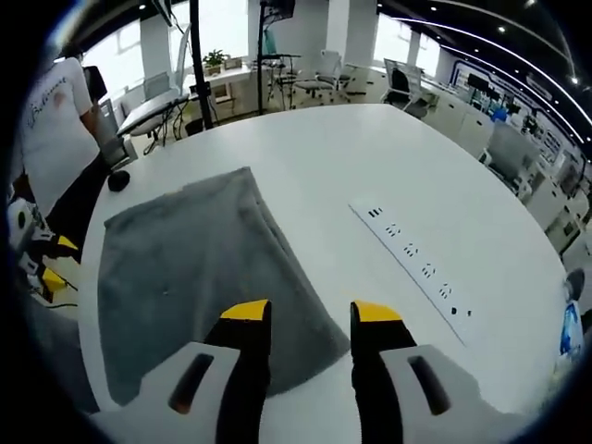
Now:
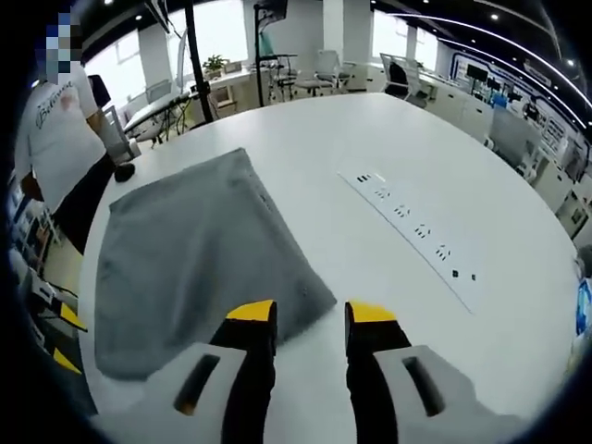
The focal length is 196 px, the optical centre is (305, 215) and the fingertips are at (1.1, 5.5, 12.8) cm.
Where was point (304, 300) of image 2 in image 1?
[315, 339]
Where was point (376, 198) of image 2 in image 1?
[387, 235]
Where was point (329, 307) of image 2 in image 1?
[341, 353]
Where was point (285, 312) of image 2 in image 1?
[293, 350]
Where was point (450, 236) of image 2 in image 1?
[451, 274]
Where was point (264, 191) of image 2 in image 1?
[273, 221]
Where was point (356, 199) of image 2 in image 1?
[367, 236]
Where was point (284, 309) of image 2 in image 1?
[292, 347]
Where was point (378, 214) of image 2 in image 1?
[388, 253]
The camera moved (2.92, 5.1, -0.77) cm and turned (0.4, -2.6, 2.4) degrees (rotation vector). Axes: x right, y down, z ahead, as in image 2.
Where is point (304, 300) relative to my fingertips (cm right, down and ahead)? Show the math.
Same point in image 1: (315, 339)
Lens distortion: too large to triangulate
Depth: about 18.2 cm
Right of the camera: about -0.1 cm
Down from the camera: about 8.4 cm
Offset = (right, down, depth) - fingertips = (-0.1, 8.4, 18.2) - (1.1, 5.5, 12.8) = (-1.2, 2.9, 5.4) cm
Between the fingers? no
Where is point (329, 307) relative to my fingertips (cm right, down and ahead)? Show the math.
Same point in image 1: (341, 353)
Lens distortion: too large to triangulate
Depth: about 17.6 cm
Right of the camera: about 2.4 cm
Down from the camera: about 9.0 cm
Offset = (right, down, depth) - fingertips = (2.4, 9.0, 17.6) - (1.1, 5.5, 12.8) = (1.3, 3.5, 4.8) cm
Between the fingers? no
